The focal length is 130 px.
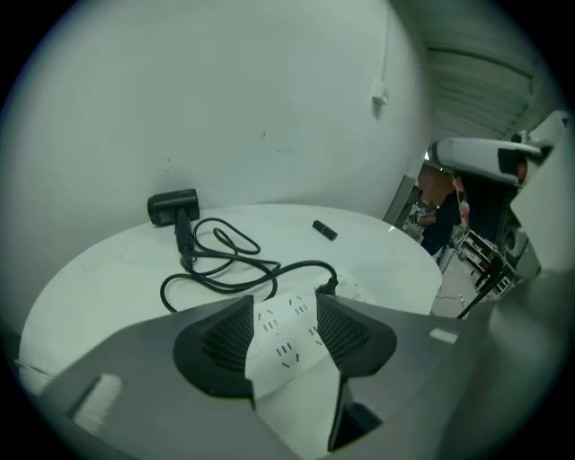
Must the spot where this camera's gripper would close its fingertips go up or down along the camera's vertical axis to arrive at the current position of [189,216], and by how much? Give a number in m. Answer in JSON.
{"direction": "up", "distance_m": 0.082}

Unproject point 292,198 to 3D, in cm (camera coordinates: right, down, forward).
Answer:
(2.1, -11.6, 49.8)

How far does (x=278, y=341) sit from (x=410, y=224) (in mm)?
1762

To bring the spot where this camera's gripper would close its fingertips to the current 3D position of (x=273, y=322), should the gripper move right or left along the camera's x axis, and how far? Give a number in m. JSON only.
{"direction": "left", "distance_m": 0.023}

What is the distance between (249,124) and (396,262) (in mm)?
524

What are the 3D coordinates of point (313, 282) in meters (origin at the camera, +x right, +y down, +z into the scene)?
(0.040, 0.081, 0.194)

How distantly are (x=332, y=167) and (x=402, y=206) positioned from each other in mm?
971

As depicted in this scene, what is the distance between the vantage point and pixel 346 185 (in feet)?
2.06

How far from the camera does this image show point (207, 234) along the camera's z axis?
0.27 m

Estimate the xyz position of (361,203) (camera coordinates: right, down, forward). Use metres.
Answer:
(0.487, -0.167, 0.810)

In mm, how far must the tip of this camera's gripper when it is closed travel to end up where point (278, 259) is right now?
144

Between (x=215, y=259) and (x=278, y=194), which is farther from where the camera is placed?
(x=278, y=194)

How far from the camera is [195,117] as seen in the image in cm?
21.6

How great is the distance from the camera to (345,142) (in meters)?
0.47

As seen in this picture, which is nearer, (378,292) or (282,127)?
(378,292)

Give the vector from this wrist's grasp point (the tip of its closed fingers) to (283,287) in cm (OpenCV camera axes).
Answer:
(-1.3, 3.8, 9.2)

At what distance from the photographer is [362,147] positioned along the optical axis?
1.760 ft

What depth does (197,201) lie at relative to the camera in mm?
281

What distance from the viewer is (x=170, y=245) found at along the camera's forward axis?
0.22 metres

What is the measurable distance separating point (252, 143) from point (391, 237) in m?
0.54

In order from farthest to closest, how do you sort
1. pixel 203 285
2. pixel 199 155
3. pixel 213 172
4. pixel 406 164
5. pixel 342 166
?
pixel 406 164, pixel 342 166, pixel 213 172, pixel 199 155, pixel 203 285

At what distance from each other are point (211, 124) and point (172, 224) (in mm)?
250

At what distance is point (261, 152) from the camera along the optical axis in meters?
0.35

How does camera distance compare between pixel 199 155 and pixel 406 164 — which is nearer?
pixel 199 155

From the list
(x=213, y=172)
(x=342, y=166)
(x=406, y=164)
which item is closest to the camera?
(x=213, y=172)

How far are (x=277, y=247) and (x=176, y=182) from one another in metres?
0.30

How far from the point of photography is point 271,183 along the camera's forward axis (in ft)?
1.39
